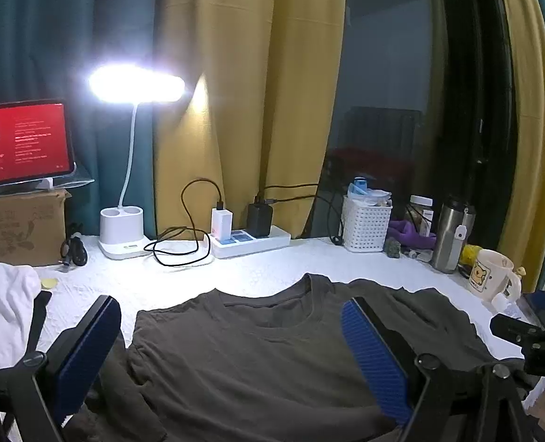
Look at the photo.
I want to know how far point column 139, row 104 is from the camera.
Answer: As far as I can tell, point column 139, row 104 is 0.447 m from the camera.
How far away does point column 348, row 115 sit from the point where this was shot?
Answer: Relative to the camera, point column 348, row 115 sits at a depth of 1.009 m.
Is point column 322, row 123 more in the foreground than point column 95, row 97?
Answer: No.
